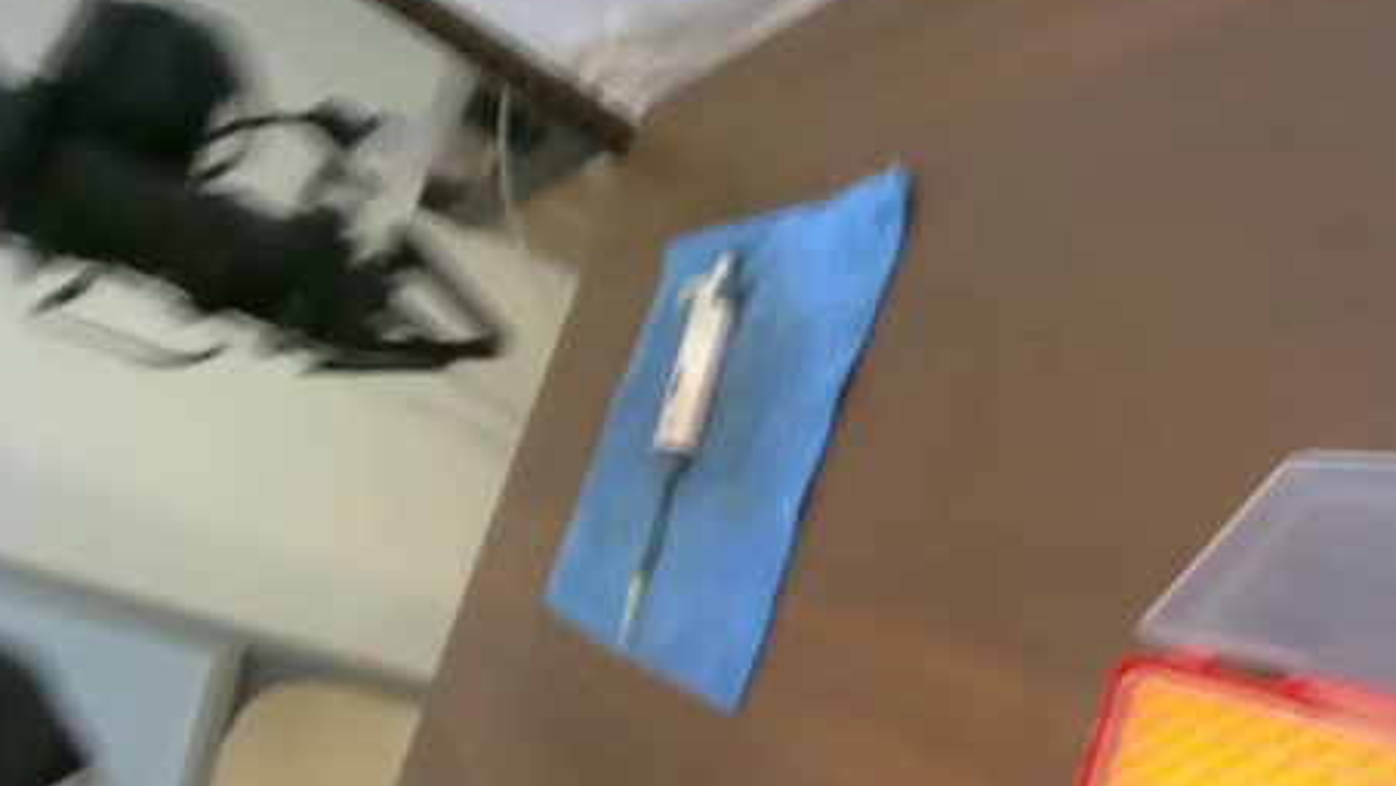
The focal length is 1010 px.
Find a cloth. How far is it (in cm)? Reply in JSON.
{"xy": [818, 248], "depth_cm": 61.4}
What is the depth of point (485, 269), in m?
1.879
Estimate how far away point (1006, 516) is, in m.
0.417
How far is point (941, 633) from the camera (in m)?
0.425
